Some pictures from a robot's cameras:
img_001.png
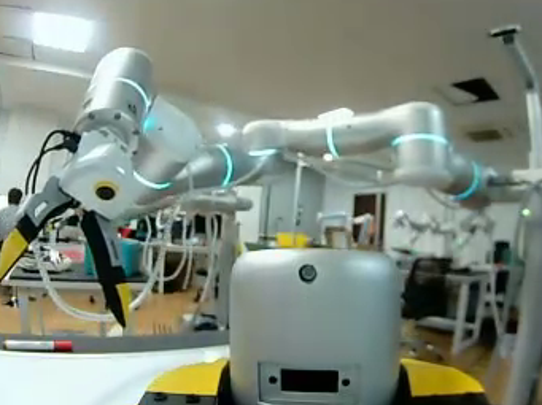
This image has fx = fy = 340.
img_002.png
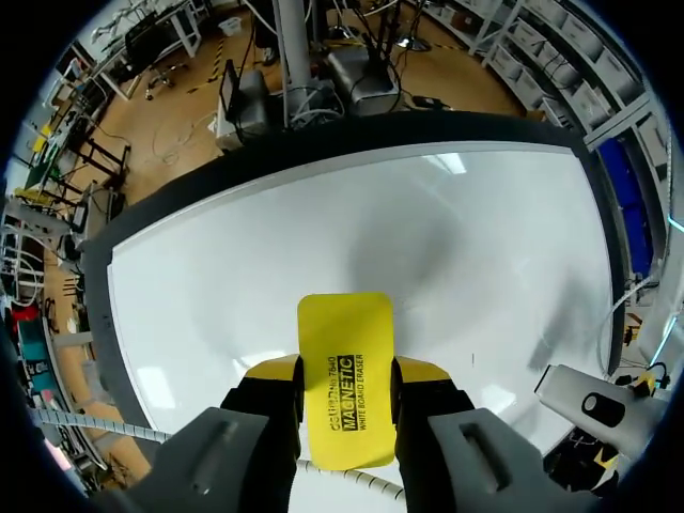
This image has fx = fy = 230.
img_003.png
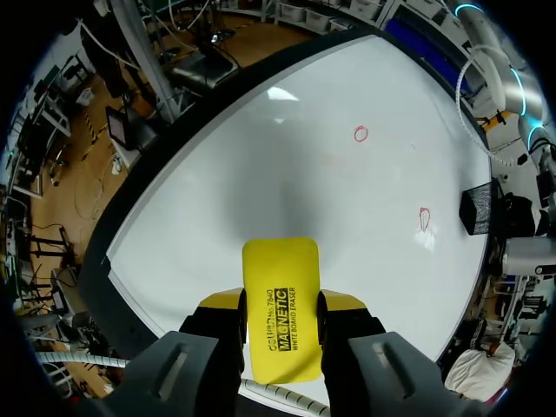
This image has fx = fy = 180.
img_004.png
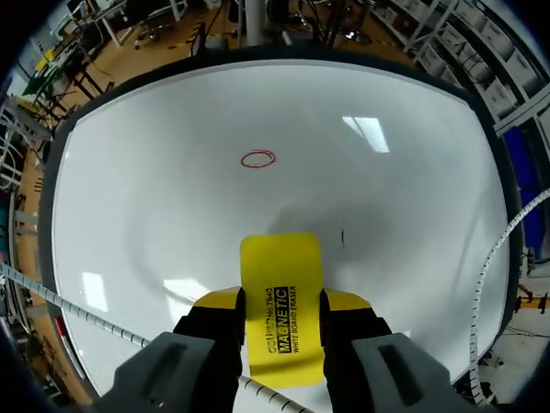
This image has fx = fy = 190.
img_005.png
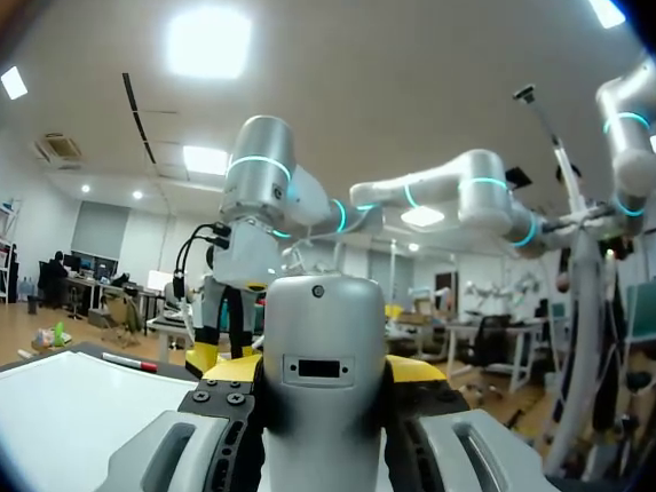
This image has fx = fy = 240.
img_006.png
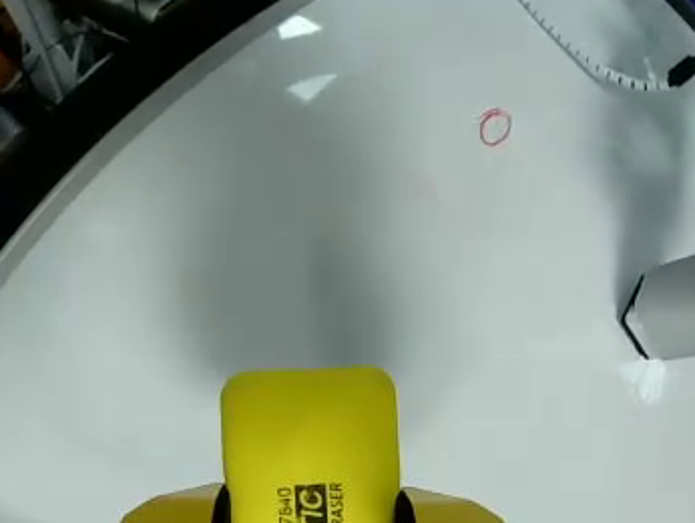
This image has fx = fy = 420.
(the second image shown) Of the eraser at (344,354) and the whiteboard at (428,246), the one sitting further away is the whiteboard.
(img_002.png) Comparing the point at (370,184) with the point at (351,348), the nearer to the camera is the point at (351,348).
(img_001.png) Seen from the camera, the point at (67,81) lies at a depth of 3.28 meters.
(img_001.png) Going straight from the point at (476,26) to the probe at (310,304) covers 2.71 meters.
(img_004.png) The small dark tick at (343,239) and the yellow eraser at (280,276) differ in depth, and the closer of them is the yellow eraser.
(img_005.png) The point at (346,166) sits 2.98 meters from the camera.
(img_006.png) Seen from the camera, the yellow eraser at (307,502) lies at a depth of 0.09 meters.
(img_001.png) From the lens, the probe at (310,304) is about 0.08 meters away.
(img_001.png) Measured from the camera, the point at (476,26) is 1.91 meters away.
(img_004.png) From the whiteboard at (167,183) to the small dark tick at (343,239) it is 0.18 meters.
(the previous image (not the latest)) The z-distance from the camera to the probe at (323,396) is 0.07 meters.
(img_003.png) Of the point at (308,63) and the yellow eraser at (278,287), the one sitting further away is the point at (308,63).
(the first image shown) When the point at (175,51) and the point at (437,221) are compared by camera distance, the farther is the point at (437,221).
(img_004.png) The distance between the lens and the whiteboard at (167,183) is 0.18 meters.
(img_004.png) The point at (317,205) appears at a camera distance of 0.18 meters.
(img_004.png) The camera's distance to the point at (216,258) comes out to 0.16 meters.
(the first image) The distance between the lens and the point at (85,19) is 2.32 meters.
